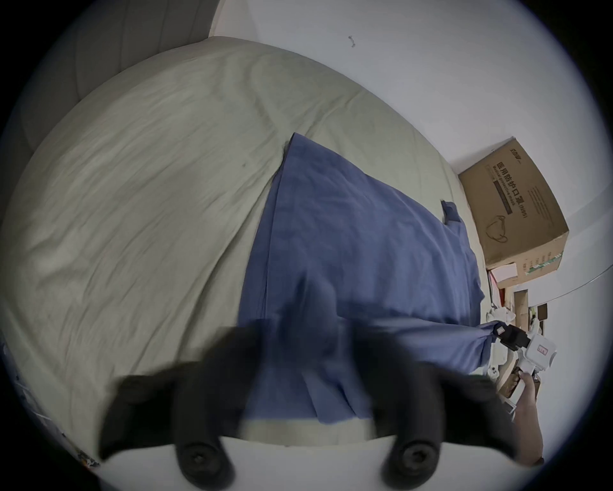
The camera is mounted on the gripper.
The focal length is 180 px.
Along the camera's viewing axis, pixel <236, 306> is 136 millimeters out.
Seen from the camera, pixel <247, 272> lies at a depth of 148 millimeters.
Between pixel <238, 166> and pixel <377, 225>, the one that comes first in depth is pixel <238, 166>.
